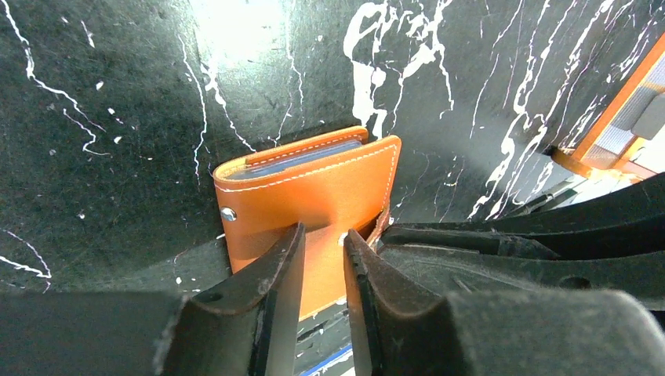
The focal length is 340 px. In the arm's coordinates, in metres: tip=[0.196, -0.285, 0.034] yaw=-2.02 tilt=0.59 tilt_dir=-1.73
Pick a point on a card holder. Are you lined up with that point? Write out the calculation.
Card holder: pixel (326, 187)
Going straight down, the gripper lands at: (318, 228)
Offset right in the image ≈ 0.004 m
Offset up in the image ≈ 0.022 m
Image right, in the arm's axes = (cos(yaw), sin(yaw)) = (cos(-2.02), sin(-2.02)) = (-0.434, -0.901)
Image up, in the arm's axes = (-sin(yaw), cos(yaw)) = (0.901, -0.434)
Move = offset right × image right + offset up × image up = 0.004 × (-0.434, -0.901) + 0.022 × (0.901, -0.434) = (0.018, -0.013) m
New position = tip + move = (0.196, -0.285) + (0.018, -0.013) = (0.214, -0.298) m
Length of the move = √(0.018² + (-0.013)²) = 0.022 m
Lined up (within 0.02 m)? 0.022 ≥ 0.02, so no
